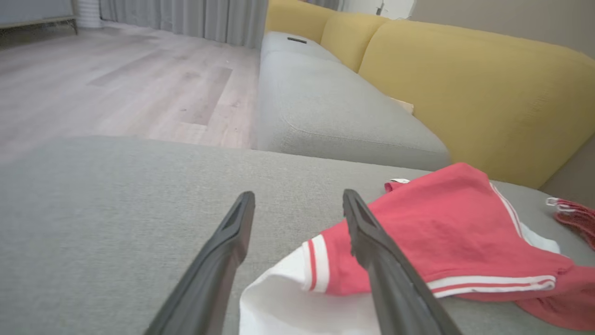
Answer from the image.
Between point (x=487, y=70) and point (x=176, y=168), how far is it?
a: 416.5 cm b: 912.2 cm c: 190.1 cm d: 86.8 cm
d
Which object has the greater depth, point (x=176, y=168) or point (x=497, y=74)?
a: point (x=176, y=168) b: point (x=497, y=74)
b
depth of point (x=492, y=311)
a: 44.2 cm b: 4.4 cm c: 20.5 cm d: 9.5 cm
c
For my depth test, please say which of point (x=128, y=211) and point (x=487, y=70) is the farther object.
a: point (x=128, y=211) b: point (x=487, y=70)
b
Which is the more faraway one, point (x=365, y=261) or point (x=254, y=130)?
a: point (x=254, y=130) b: point (x=365, y=261)
a
How far are point (x=365, y=261) and point (x=128, y=211) from each other?
a: 6.4 cm b: 23.3 cm c: 3.4 cm d: 12.2 cm
b
